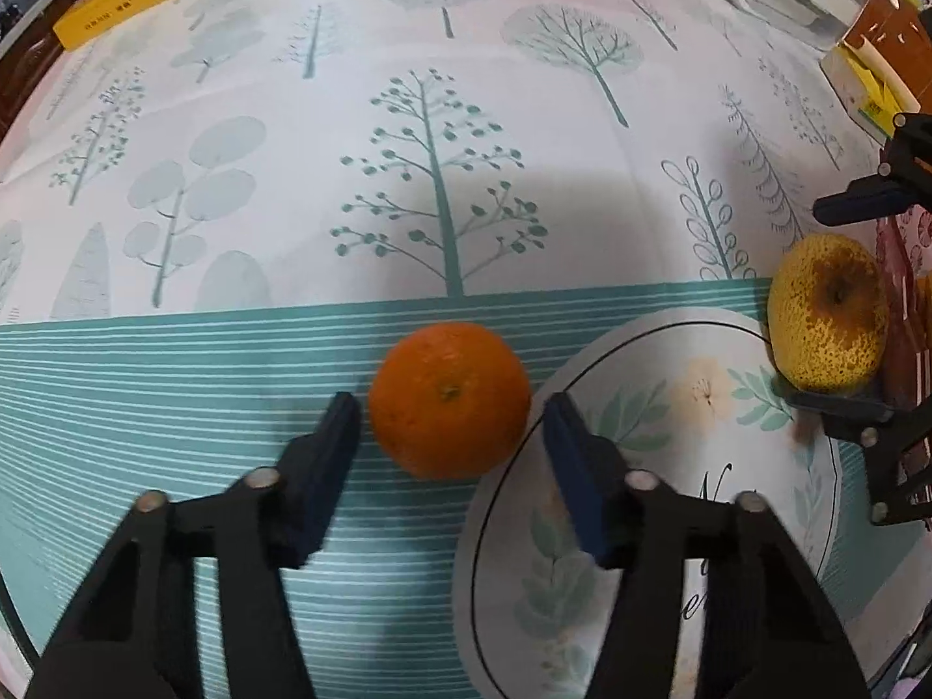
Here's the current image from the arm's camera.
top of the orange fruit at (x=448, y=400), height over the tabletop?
About 3.5 cm
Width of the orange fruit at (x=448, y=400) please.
About 4.4 cm
